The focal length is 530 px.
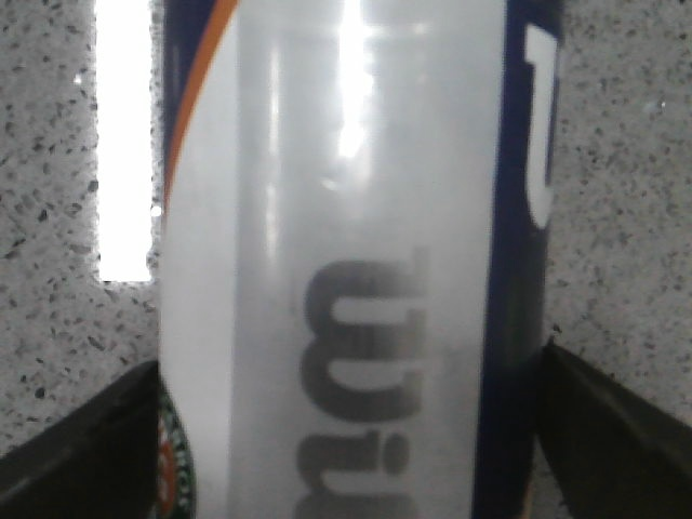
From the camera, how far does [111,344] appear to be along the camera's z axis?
0.447ft

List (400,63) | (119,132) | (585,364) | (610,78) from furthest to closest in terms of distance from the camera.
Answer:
1. (610,78)
2. (119,132)
3. (585,364)
4. (400,63)

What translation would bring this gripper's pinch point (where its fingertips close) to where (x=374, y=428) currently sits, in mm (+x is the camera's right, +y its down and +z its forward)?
(1, -7, -44)

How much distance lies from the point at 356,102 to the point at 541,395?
0.08 metres

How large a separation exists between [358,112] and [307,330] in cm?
2.9

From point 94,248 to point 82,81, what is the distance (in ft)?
0.13

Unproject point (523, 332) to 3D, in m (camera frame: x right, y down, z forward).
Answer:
(0.027, 0.013, 0.080)

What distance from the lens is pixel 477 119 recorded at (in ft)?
0.23

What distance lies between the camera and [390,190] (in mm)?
69

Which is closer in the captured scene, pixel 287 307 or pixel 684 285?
pixel 287 307

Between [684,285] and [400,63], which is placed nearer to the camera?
[400,63]

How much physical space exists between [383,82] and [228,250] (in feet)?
0.10

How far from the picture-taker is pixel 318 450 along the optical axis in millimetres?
72

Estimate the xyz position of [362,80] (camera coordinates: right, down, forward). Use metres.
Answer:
(0.003, -0.021, 0.067)

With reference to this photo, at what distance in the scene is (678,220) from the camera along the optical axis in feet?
0.53

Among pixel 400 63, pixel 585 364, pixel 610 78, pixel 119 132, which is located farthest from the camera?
pixel 610 78

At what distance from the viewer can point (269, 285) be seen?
2.76 inches

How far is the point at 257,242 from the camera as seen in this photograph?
0.07 metres

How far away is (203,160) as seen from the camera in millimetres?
72

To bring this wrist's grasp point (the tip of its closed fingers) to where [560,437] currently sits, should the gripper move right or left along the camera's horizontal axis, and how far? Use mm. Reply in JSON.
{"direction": "right", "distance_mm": 39}

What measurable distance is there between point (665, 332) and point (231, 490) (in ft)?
0.47

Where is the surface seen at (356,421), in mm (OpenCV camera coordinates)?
(2, 23, 72)

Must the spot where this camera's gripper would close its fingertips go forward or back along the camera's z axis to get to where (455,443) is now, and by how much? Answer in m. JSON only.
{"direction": "back", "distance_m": 0.040}

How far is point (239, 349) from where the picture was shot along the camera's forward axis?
0.236ft

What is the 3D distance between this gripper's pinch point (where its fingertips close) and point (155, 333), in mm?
56

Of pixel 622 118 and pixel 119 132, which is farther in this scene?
pixel 622 118
